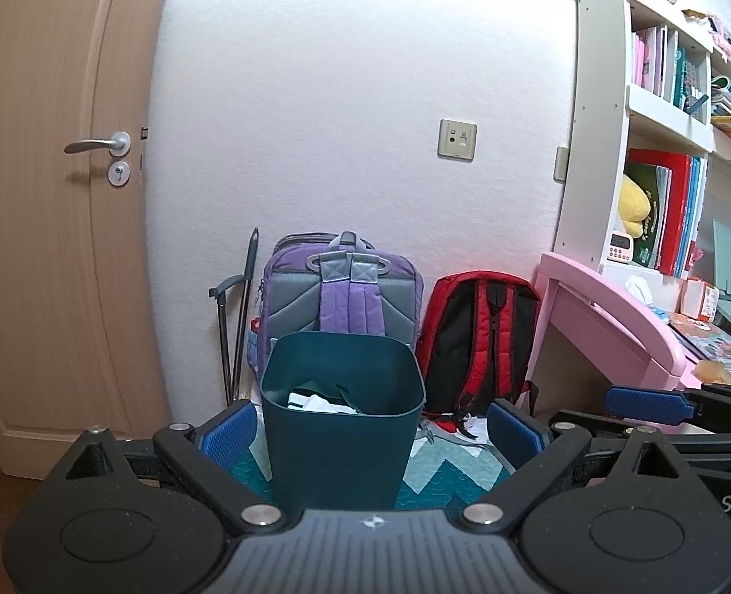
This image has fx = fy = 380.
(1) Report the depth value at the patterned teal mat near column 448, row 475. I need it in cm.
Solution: 69.9
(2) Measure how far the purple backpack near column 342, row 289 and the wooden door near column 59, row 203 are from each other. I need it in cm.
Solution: 66.5
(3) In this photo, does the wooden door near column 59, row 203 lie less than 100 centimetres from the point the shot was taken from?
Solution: Yep
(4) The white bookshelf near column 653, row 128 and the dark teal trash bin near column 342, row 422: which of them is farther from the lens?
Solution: white bookshelf
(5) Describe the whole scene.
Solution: This is an indoor room with a pale wall, a wooden door on the left and a white bookshelf on the right. A dark teal bin stands on a patterned mat, with a purple backpack and a red and black backpack behind it. Black gripper parts with blue pads fill the bottom of the view, and a pink piece of furniture is on the right.
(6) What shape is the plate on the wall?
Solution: Roughly square
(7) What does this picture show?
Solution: It shows a robot gripper in front of a trash bin, with two backpacks leaning against a wall between a door and a bookshelf.
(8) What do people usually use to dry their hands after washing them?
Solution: A towel
